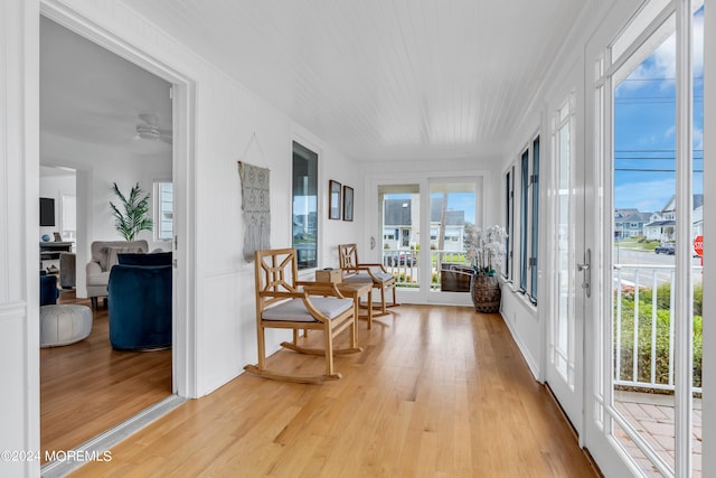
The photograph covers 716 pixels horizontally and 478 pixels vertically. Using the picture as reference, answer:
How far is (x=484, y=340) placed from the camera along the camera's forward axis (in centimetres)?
395

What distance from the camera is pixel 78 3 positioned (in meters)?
1.77

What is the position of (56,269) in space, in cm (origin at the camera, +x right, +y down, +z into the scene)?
(-584, 59, 759)

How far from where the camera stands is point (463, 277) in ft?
19.6

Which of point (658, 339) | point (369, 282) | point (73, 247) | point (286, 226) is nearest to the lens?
point (658, 339)

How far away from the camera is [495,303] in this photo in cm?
526

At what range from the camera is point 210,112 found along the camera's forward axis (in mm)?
2693

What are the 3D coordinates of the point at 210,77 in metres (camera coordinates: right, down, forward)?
(-1.01, -1.11, 2.69)

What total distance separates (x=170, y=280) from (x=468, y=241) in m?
3.73

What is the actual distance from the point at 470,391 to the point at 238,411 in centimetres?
152

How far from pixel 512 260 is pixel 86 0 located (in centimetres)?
432

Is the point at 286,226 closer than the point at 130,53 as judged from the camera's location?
No

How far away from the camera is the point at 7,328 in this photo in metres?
1.48

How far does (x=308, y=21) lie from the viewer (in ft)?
6.87

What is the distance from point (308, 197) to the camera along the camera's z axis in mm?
4359

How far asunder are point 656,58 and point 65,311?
4646 mm

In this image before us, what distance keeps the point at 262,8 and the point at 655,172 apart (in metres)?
1.88

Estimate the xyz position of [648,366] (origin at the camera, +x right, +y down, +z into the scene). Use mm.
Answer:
(1106, 486, 1491)

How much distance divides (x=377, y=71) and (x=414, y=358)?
2.33 metres

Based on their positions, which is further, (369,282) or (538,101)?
(369,282)

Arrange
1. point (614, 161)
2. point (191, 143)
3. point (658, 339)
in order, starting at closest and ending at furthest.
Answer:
point (658, 339)
point (614, 161)
point (191, 143)

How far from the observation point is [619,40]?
1634 mm

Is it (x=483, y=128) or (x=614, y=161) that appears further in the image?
(x=483, y=128)
